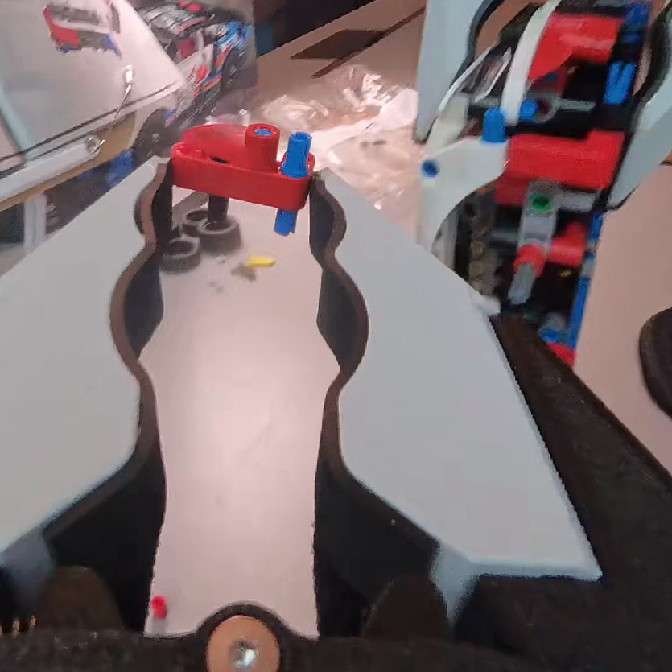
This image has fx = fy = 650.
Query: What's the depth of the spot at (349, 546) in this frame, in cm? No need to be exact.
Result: around 8 centimetres
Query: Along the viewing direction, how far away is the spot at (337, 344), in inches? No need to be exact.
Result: around 4 inches
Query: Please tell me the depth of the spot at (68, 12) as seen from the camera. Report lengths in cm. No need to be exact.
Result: around 41 centimetres
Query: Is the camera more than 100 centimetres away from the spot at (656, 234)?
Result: no
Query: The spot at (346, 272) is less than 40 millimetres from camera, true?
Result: no
